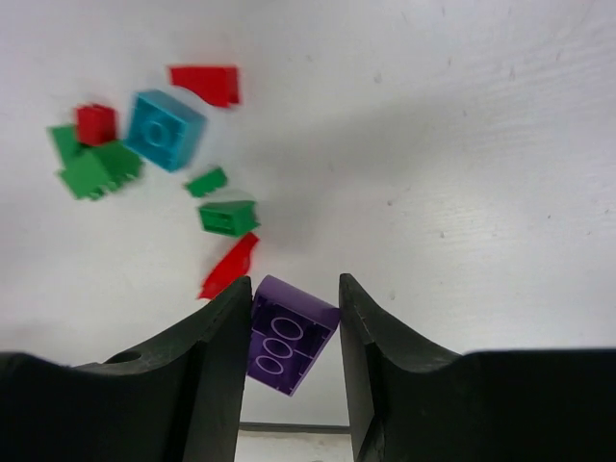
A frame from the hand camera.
please estimate depth for the purple lego located at [288, 333]
=> 14.7 centimetres
The point at [345, 428] — depth?
=> 29.6 centimetres
Find the distance between the point at [134, 234] and the camera.
=> 26.3 centimetres
Estimate how far from the lens the point at [358, 75] is.
=> 18.5 centimetres
Which has the lower depth value, the point at [333, 41] or the point at [38, 186]?
=> The point at [333, 41]
Can you see whether the point at [594, 359] or the point at [142, 120] is farther from the camera?
=> The point at [142, 120]
What's the distance between the purple lego located at [288, 333] and the point at [345, 428]?
=> 19.1 centimetres
